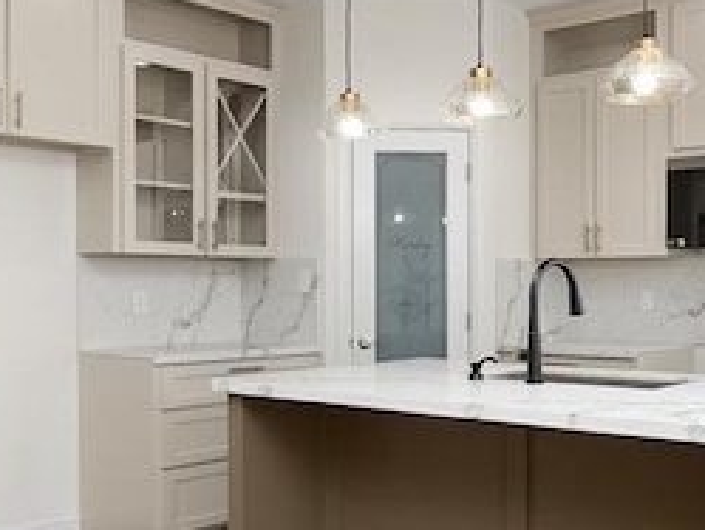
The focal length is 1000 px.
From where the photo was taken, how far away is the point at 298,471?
3326 mm

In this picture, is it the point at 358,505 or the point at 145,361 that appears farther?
the point at 145,361

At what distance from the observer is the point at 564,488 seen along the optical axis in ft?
9.00

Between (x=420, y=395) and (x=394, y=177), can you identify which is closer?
(x=420, y=395)

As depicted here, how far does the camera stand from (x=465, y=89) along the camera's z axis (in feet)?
10.0

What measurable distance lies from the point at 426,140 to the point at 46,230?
6.08 ft

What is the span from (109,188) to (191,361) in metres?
0.88

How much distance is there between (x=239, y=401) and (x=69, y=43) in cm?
208

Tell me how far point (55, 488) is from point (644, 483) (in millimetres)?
3066

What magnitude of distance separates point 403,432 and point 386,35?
2593mm

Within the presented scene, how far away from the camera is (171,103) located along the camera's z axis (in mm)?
4986

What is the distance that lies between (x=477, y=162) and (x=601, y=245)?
0.76 m

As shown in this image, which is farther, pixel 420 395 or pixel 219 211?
pixel 219 211

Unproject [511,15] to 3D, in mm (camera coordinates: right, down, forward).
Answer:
(837, -1295, 5211)

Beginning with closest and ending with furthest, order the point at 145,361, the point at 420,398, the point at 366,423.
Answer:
1. the point at 420,398
2. the point at 366,423
3. the point at 145,361

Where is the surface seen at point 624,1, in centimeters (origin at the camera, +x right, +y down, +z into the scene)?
(136, -131, 492)

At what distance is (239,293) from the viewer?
18.0 ft

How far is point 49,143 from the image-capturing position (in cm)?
459

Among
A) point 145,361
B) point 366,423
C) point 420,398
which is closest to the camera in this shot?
point 420,398

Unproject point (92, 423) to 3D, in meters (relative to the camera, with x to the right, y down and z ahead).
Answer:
(-1.19, 0.74, 4.75)

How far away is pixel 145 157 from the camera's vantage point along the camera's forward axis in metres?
4.86

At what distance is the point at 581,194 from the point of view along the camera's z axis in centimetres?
507

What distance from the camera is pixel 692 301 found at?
492cm
